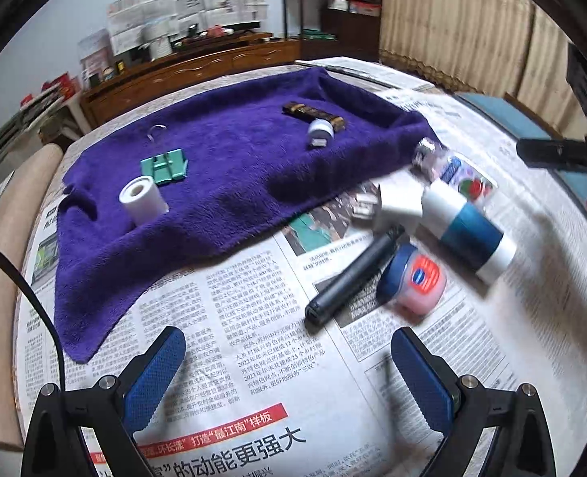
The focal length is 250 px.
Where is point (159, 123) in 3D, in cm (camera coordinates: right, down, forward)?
(-15.9, -14.3, 24.5)

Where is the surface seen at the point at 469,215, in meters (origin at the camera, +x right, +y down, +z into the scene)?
(0.113, -0.017, 0.130)

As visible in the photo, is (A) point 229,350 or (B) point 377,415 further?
(A) point 229,350

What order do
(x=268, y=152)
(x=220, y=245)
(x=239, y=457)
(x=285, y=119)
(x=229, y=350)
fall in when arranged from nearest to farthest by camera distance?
(x=239, y=457)
(x=229, y=350)
(x=220, y=245)
(x=268, y=152)
(x=285, y=119)

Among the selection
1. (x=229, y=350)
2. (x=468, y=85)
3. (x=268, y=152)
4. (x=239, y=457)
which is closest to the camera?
(x=239, y=457)

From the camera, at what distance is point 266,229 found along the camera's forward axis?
16.4 centimetres

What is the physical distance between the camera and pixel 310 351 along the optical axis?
11.6 centimetres

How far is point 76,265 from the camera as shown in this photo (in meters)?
0.106

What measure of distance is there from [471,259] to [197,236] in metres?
0.171

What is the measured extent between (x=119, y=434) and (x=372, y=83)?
1.745 feet

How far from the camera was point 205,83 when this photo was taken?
411 mm

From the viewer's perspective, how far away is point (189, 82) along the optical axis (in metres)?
1.539

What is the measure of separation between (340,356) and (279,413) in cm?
4.2

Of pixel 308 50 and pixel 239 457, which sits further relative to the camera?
pixel 308 50

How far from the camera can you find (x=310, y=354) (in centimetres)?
11.5

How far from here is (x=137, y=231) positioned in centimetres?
11.9

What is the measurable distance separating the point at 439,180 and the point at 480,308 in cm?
9.1

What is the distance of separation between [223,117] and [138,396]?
299 millimetres

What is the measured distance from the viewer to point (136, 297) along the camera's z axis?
0.434 feet

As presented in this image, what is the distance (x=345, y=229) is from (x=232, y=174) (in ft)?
0.337

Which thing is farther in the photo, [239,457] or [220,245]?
[220,245]

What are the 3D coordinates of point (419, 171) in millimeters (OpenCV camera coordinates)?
(120, -66, 209)

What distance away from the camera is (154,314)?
0.127 metres
